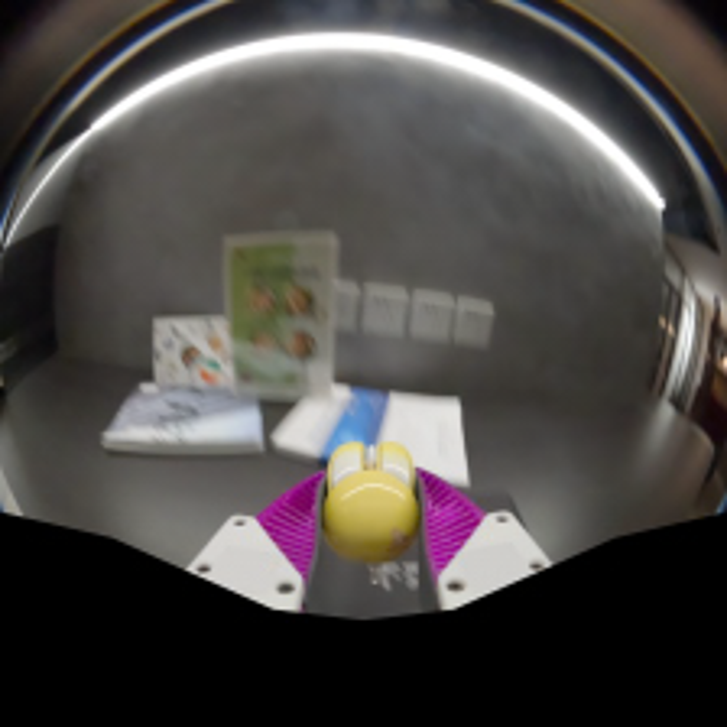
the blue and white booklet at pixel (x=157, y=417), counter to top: 2 cm
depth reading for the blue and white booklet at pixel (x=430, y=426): 50 cm
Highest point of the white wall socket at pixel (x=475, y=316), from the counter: 24 cm
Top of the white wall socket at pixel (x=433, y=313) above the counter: 24 cm
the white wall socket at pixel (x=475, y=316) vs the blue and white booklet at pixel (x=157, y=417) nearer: the blue and white booklet
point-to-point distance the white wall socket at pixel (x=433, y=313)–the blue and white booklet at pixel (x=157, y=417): 59 cm
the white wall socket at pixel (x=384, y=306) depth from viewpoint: 58 cm
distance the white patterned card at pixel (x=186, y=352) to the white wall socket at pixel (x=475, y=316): 65 cm
